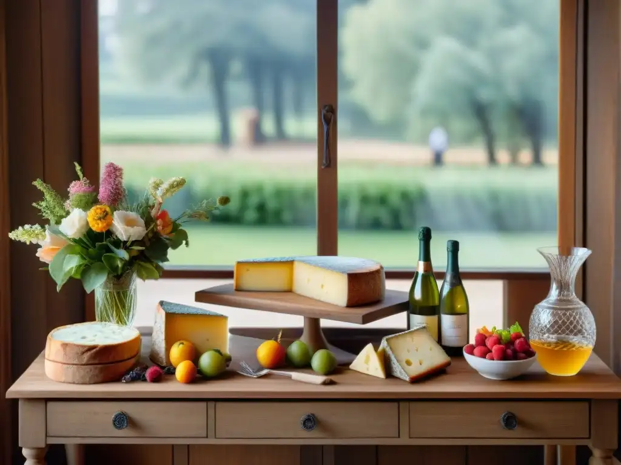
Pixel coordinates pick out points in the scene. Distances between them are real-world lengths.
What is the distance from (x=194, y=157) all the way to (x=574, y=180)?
134cm

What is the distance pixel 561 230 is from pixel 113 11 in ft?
5.74

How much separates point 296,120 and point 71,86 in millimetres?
792

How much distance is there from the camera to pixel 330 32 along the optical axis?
8.25ft

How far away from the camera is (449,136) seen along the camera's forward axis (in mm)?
2562

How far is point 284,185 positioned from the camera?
2602 millimetres

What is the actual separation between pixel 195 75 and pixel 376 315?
3.75 feet

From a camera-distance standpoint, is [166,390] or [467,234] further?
[467,234]

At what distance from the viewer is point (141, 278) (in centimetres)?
208

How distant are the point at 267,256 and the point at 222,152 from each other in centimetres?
41

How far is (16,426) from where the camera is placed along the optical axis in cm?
244

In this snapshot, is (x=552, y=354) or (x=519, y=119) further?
(x=519, y=119)

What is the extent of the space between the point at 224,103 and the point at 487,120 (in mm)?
936

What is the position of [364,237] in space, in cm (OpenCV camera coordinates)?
(19, 2, 262)

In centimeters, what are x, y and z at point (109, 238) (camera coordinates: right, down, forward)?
(-57, 2, 204)

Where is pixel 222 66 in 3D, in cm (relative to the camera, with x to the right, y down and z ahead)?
(-31, -59, 256)

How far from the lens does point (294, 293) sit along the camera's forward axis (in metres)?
2.17

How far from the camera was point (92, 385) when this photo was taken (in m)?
1.88

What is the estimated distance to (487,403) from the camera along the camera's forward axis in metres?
1.87

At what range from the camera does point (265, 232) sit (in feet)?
8.63

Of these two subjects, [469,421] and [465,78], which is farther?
[465,78]
